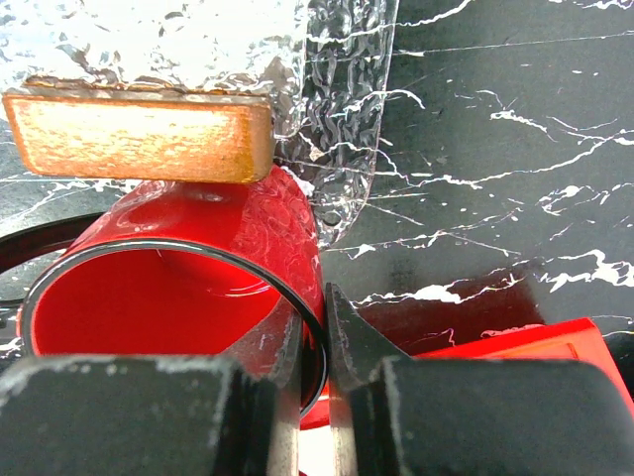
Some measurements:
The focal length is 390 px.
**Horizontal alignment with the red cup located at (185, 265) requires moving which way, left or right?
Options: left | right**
left

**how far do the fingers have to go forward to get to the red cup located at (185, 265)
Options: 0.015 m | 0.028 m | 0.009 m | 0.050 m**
0.028 m

